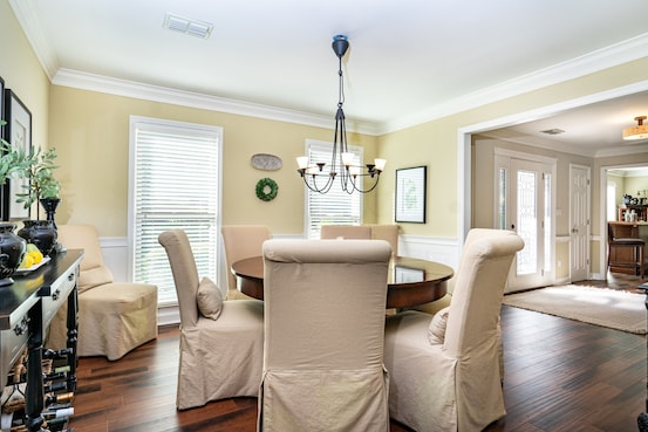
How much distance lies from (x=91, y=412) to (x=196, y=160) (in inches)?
106

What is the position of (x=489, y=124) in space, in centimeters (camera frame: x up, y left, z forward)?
(101, -180, 386)

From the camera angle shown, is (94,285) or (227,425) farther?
(94,285)

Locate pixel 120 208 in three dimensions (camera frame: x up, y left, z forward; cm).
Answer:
(8, 218, 364)

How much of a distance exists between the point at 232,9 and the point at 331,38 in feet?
2.51

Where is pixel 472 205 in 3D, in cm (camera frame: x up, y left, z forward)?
(16, -210, 503)

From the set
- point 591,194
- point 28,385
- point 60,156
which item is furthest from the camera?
point 591,194

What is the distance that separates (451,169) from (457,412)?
3110mm

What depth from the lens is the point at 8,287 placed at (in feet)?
3.81

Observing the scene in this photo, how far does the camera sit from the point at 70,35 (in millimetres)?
2625

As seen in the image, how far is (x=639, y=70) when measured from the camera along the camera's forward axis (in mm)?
2783

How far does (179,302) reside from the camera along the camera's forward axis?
220cm

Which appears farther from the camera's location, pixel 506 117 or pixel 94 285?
pixel 506 117

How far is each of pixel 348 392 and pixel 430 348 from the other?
0.53 metres

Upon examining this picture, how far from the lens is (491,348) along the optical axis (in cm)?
199

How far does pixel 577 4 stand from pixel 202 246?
3.99 meters

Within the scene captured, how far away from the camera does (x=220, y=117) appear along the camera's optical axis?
13.8 feet

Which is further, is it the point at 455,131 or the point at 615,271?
the point at 615,271

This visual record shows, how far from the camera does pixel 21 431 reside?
5.68 feet

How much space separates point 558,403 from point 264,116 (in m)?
4.01

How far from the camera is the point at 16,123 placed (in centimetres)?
224

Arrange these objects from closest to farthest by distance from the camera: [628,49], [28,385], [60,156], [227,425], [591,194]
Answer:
[28,385], [227,425], [628,49], [60,156], [591,194]

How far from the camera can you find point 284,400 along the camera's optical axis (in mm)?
1637
